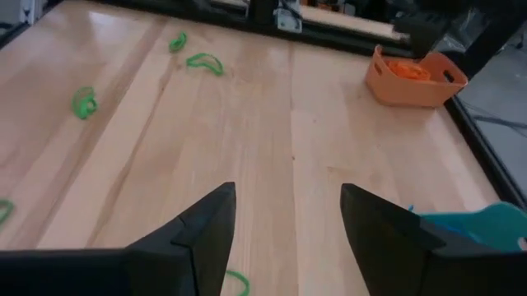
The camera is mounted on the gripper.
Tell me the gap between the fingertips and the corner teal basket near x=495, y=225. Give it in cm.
31.6 centimetres.
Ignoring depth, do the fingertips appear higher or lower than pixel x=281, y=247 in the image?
In the image, the fingertips appear higher than pixel x=281, y=247.
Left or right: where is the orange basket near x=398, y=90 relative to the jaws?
From what I can see, right.
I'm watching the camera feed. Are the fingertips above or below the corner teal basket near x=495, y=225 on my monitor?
In the photo, the fingertips are above the corner teal basket near x=495, y=225.
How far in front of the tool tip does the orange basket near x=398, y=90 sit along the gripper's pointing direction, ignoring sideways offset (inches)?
It's 13.5 inches.
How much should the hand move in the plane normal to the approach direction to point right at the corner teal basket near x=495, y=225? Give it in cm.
Go 24.6 centimetres right and 12.9 centimetres down.
